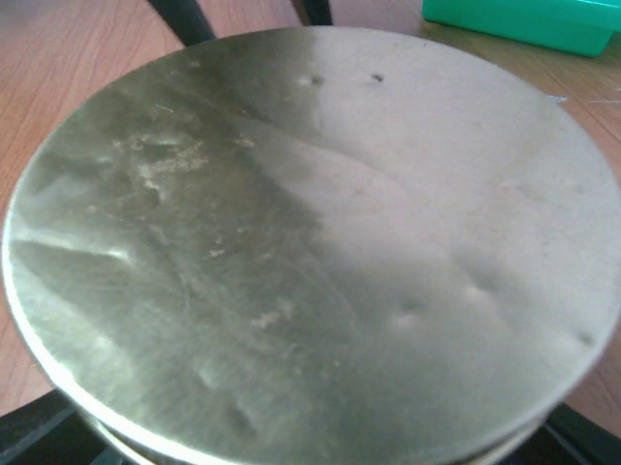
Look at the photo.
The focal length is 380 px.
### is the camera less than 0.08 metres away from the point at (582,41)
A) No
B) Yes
A

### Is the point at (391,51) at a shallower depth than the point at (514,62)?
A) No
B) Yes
B

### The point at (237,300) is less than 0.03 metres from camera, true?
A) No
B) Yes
A

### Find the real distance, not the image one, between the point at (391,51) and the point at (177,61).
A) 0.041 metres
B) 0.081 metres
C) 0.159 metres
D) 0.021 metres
A

